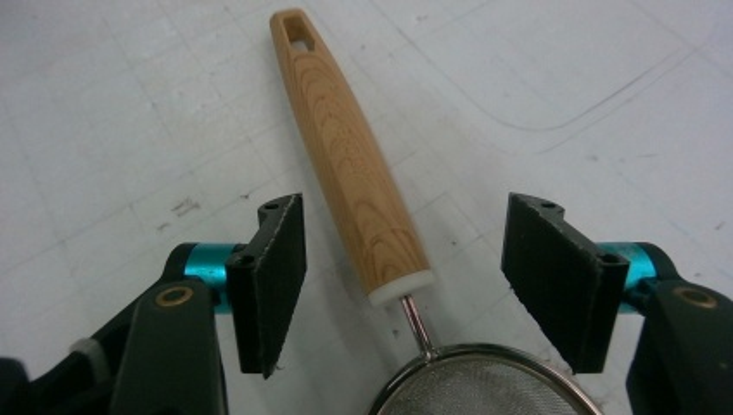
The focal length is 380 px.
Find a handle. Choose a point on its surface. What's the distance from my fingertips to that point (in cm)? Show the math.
Where the fingertips would meet: at (395, 229), depth ≈ 11.2 cm
Handle: at (370, 213), depth ≈ 10.4 cm
Ahead = object depth - fingertip depth = 10.4 - 11.2 = -0.8 cm
Right of the fingertips ≈ -0.7 cm
Down from the fingertips ≈ -0.5 cm
Total distance = √(ahead² + right² + down²) = √((-0.8)² + (-0.7)² + (-0.5)²) = 1.2 cm
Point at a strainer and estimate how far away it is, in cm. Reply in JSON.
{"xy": [472, 377], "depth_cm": 10.3}
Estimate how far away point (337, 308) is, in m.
0.12
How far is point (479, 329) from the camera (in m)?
0.12
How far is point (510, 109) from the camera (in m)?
0.15
